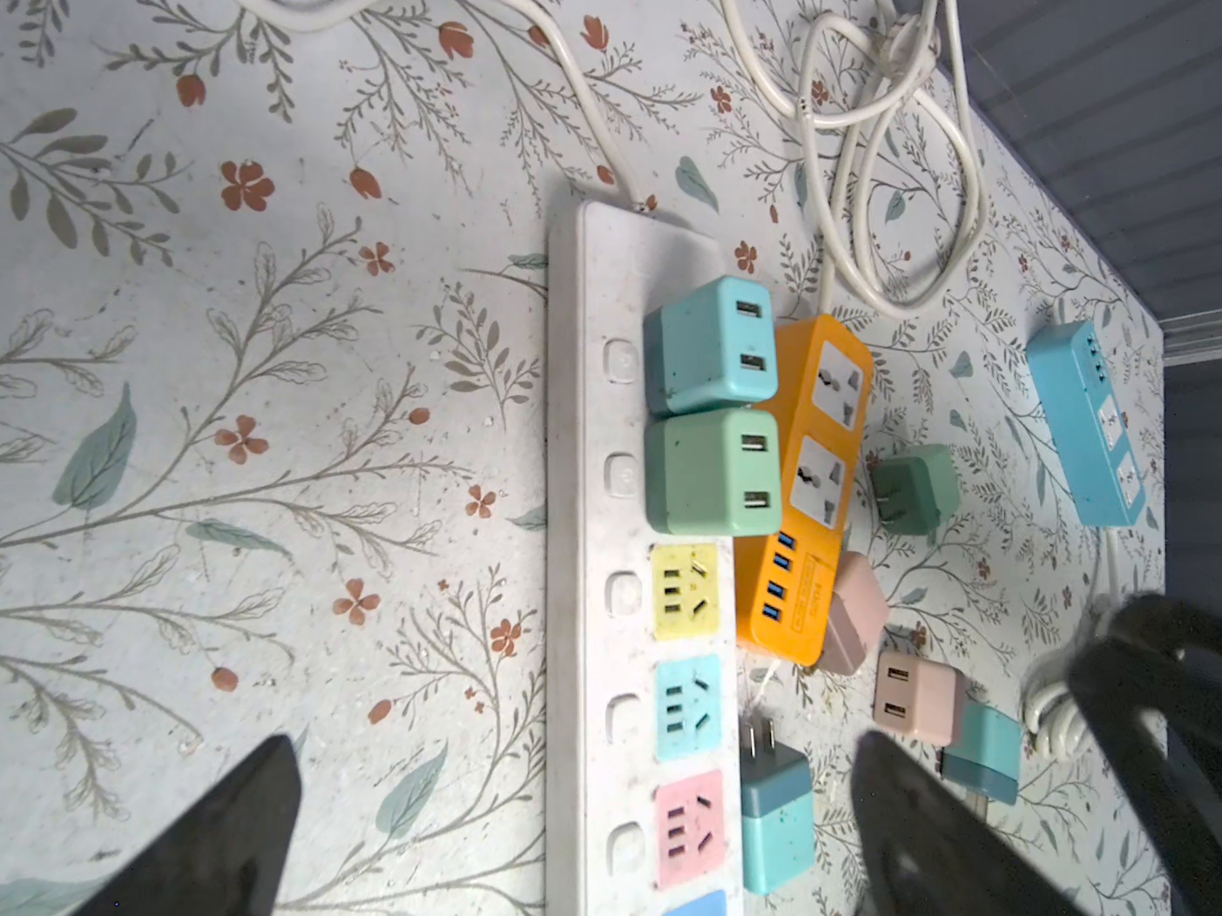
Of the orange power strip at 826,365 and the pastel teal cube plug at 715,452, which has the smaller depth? The pastel teal cube plug
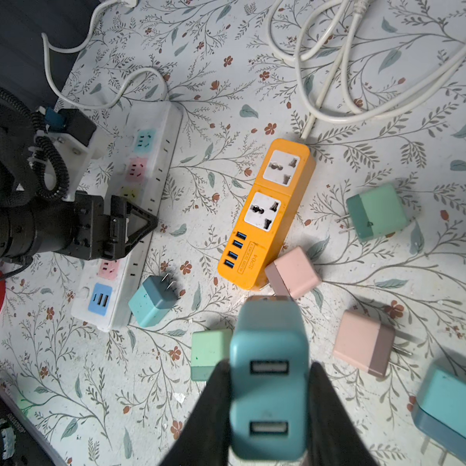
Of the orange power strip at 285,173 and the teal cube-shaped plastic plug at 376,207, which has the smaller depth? The teal cube-shaped plastic plug
